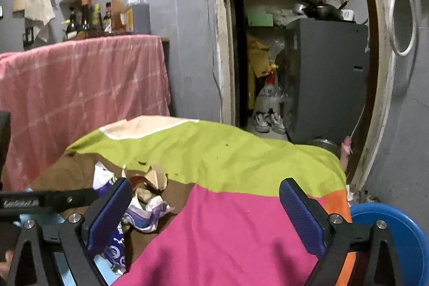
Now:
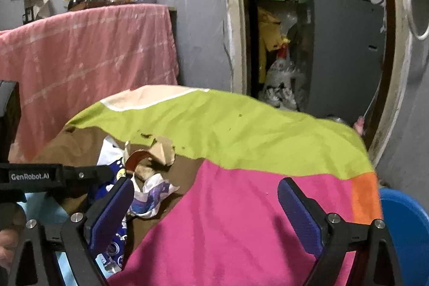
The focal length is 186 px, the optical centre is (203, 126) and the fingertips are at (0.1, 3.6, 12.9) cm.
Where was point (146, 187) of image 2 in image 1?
[149, 206]
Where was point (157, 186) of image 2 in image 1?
[158, 206]
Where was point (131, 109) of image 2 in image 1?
[128, 138]
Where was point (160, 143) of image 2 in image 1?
[154, 170]
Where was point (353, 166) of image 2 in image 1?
[326, 185]
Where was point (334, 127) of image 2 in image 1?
[312, 151]
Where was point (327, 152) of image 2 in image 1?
[303, 175]
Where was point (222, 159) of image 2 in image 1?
[210, 183]
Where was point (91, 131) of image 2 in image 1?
[91, 156]
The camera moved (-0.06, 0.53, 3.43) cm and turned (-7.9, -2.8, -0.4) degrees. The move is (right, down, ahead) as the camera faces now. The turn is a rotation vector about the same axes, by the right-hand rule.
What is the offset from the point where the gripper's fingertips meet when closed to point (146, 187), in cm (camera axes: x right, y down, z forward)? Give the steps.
Match in image 1: (149, 206)
Lens distortion: too large to triangulate
Depth ≈ 14.2 cm
Right of the camera ≈ -4.7 cm
Down from the camera ≈ 5.0 cm
Offset = (right, down, depth) - fingertips = (-4.7, 5.0, 14.2) - (0.1, 3.6, 12.9) = (-4.8, 1.4, 1.3) cm
Between the fingers? maybe
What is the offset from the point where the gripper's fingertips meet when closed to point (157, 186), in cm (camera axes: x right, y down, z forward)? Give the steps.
Match in image 1: (158, 206)
Lens distortion: too large to triangulate
Depth ≈ 14.4 cm
Right of the camera ≈ -3.8 cm
Down from the camera ≈ 5.0 cm
Offset = (right, down, depth) - fingertips = (-3.8, 5.0, 14.4) - (0.1, 3.6, 12.9) = (-3.9, 1.4, 1.5) cm
Between the fingers? maybe
